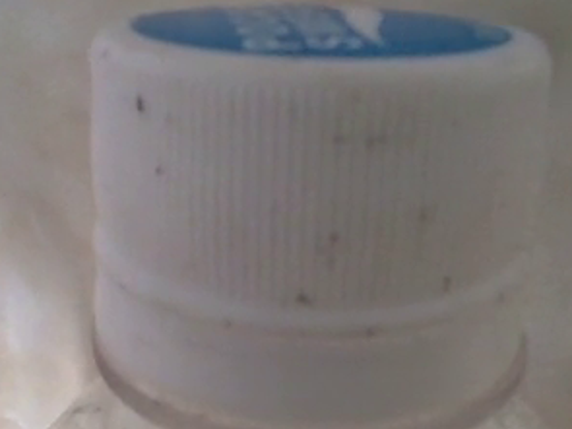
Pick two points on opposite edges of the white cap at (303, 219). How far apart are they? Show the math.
True size ≈ 3.9 cm
Opposite edges: (97, 219), (528, 219)
Size in the image = 528 − 97 = 431 px
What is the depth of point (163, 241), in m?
0.065
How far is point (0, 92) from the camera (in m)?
0.103
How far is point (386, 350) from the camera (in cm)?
6.5
